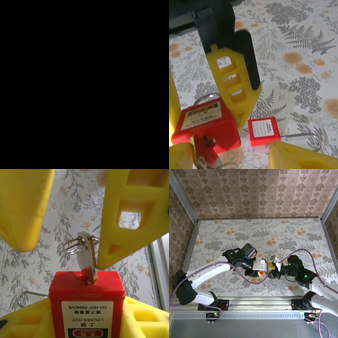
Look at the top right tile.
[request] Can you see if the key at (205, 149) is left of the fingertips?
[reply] Yes
